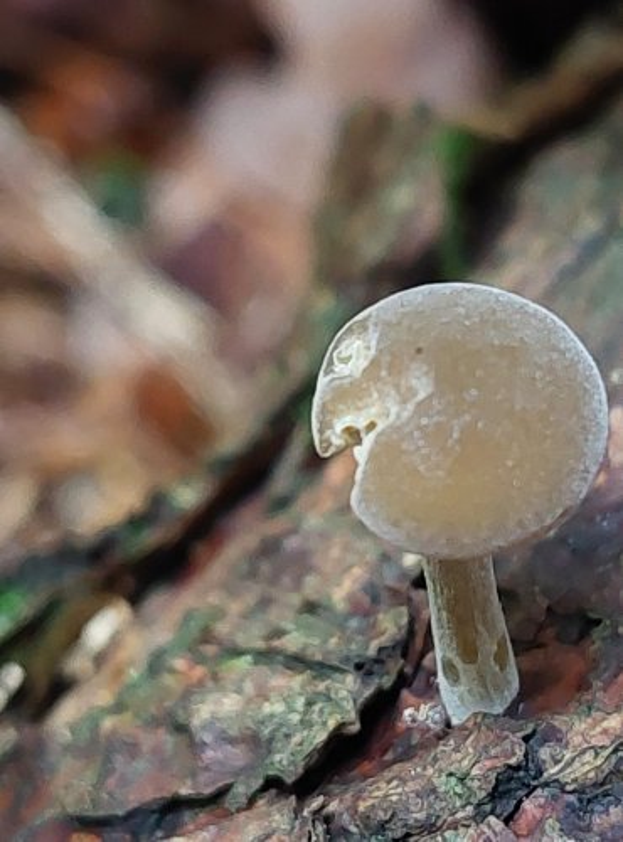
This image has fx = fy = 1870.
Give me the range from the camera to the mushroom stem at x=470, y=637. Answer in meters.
roughly 0.091 meters
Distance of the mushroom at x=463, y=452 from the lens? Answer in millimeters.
roughly 82 millimeters
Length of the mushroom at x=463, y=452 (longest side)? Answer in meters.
roughly 0.019 meters
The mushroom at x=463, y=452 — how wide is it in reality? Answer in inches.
roughly 0.5 inches
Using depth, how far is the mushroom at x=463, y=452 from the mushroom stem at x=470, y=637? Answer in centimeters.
roughly 1.4 centimeters
